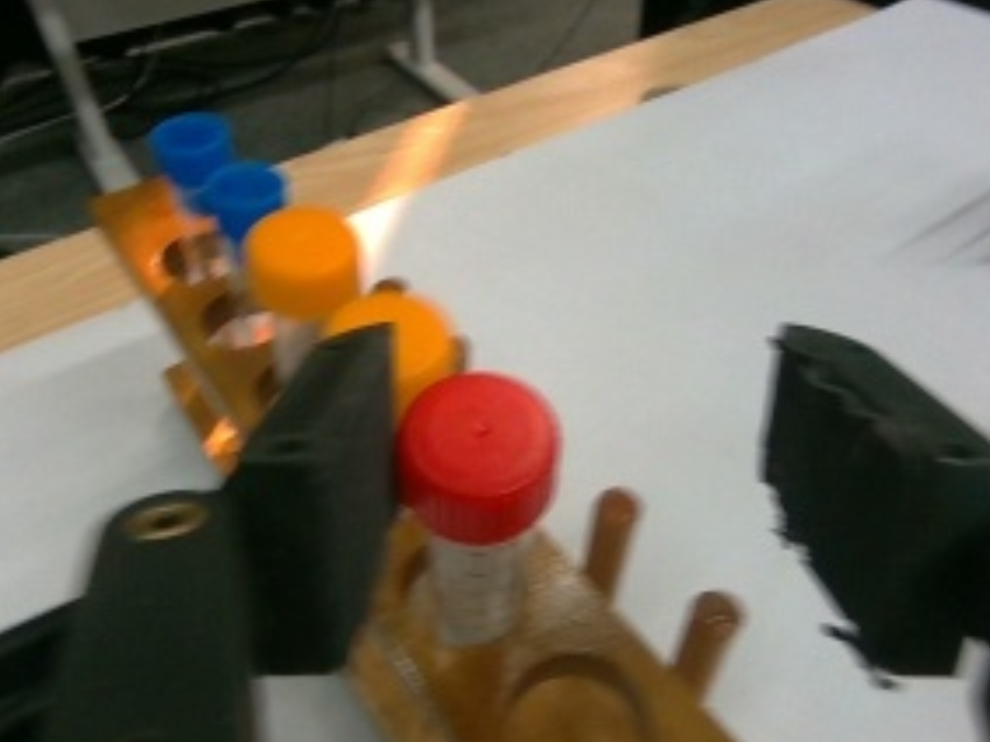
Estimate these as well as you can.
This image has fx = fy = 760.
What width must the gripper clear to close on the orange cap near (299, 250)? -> 20 mm
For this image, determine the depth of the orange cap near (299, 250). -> 136 mm
